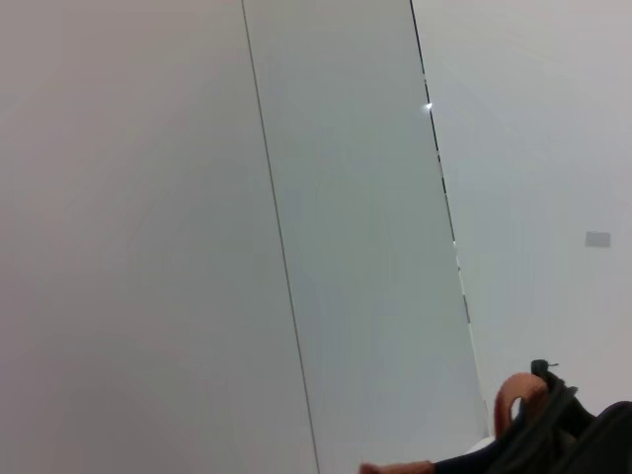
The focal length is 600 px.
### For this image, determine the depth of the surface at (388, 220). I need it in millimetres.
773 mm.

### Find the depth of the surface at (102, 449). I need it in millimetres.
438 mm.

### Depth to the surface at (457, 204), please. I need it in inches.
35 in.

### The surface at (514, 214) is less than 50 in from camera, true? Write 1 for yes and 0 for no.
1

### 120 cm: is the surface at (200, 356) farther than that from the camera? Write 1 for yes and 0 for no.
0

